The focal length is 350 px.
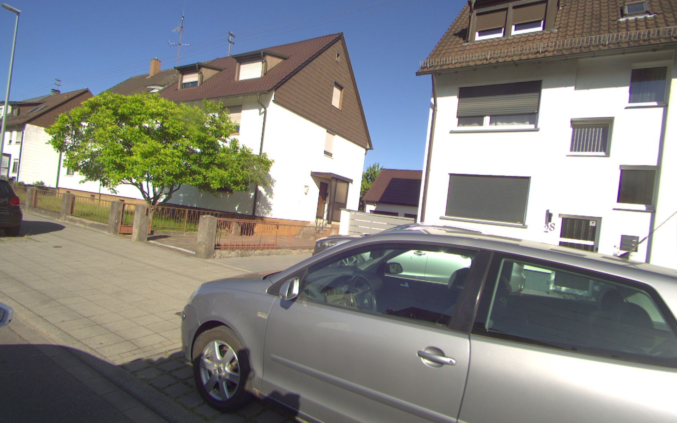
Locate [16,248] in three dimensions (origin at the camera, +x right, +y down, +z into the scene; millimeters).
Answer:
(-7019, 569, 7548)

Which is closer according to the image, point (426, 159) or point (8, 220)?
point (8, 220)

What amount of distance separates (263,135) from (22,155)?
3081 centimetres

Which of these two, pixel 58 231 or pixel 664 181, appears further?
pixel 58 231

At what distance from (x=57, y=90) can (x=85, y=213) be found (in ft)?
129

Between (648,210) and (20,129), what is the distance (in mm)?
45541

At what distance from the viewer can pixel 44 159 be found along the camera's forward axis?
33464 millimetres

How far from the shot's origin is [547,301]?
274 cm

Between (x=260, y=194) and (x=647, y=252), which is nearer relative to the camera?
(x=647, y=252)

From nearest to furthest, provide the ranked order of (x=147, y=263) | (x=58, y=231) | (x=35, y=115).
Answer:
(x=147, y=263) < (x=58, y=231) < (x=35, y=115)

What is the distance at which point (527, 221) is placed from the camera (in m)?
10.0

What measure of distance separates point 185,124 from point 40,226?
5532 millimetres

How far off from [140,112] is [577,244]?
562 inches

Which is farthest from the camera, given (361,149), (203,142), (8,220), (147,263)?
(361,149)

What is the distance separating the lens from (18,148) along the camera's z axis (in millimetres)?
32818

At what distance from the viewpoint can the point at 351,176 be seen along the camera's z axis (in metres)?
22.0

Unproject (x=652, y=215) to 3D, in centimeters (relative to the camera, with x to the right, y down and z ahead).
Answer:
(778, -14, 868)

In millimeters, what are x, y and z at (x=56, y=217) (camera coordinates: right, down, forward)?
(-10475, -119, 12868)

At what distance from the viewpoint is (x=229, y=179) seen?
11961 millimetres

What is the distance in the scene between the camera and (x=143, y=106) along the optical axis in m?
12.8

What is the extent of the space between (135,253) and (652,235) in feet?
41.4

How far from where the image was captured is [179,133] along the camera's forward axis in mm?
12106

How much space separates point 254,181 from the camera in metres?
13.1
